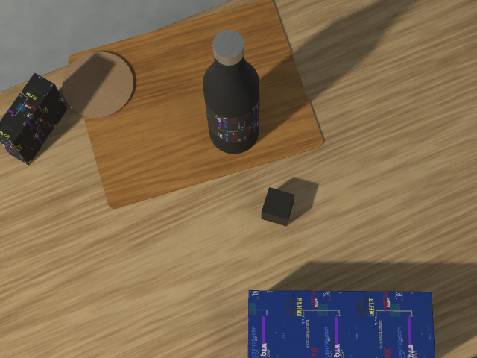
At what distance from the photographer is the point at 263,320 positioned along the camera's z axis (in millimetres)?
1000

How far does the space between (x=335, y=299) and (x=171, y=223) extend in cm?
22.0

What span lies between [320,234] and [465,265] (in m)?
0.168

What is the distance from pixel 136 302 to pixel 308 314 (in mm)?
204

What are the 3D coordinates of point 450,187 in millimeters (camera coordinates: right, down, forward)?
(247, 10, 1115)

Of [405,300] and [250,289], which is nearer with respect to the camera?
[405,300]

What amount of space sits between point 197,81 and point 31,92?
202 mm

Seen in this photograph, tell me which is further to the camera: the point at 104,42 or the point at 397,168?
the point at 104,42

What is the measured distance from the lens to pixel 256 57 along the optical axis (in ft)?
3.837

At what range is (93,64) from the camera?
45.93 inches

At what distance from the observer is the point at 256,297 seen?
1008 mm

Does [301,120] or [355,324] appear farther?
[301,120]

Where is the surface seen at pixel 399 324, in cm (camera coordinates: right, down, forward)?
(16.7, 15.1, 99.6)

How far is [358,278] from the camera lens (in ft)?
3.557

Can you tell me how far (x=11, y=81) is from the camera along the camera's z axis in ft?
6.089

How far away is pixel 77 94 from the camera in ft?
3.789

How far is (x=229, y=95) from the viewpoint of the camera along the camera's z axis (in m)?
0.983
